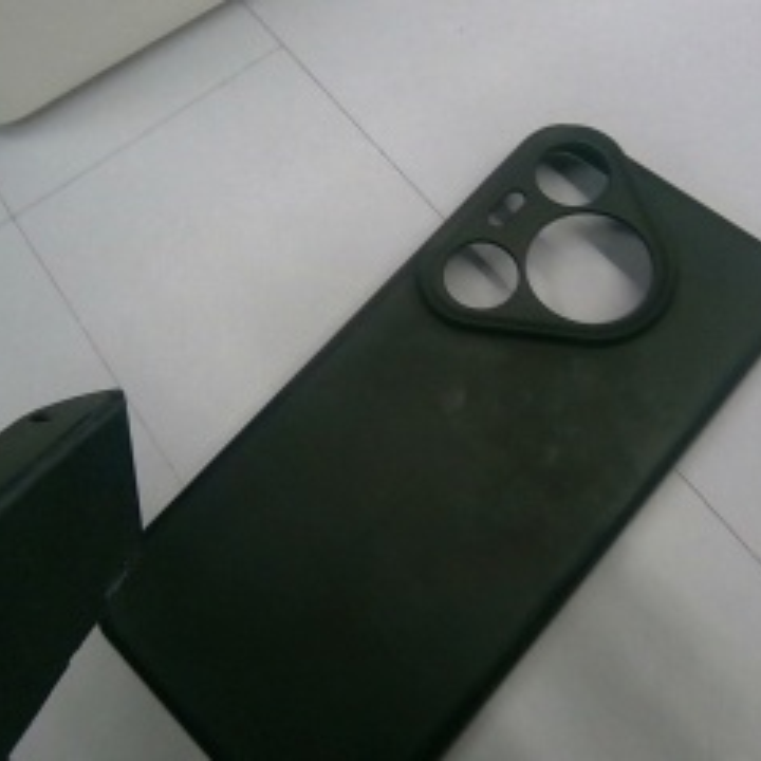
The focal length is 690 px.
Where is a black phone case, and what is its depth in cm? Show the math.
Pixel: (366, 562)
Edges: (317, 359), (582, 576)
Size in pixels = sqrt((582 - 317)**2 + (576 - 359)**2) = 343 px
Physical size ~ 7.4 cm
Distance from the camera = focal length * physical size / size in pixels = 690 * 7.4 / 343 = 14.9 cm
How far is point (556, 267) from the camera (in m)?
0.174
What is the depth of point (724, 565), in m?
0.147
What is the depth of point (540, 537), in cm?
14.2
